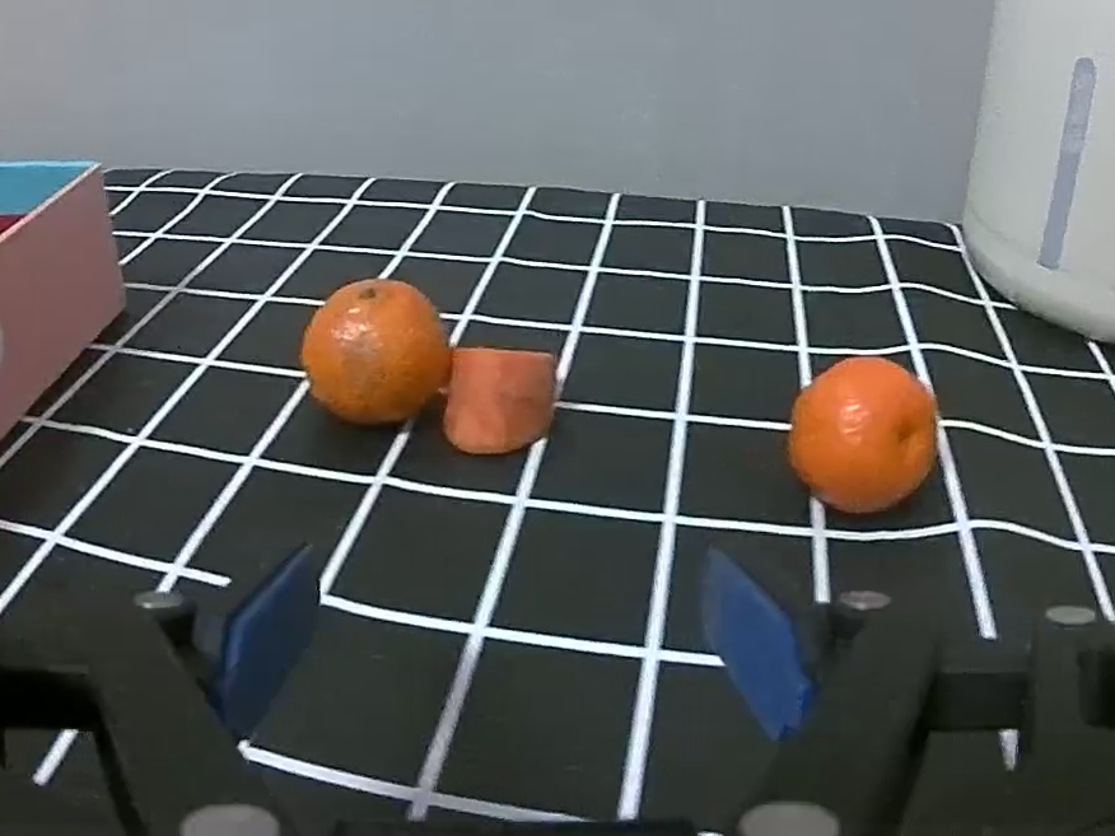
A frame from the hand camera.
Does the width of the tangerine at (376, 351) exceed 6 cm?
no
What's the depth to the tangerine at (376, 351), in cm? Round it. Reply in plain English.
The range from the camera to the tangerine at (376, 351) is 25 cm.
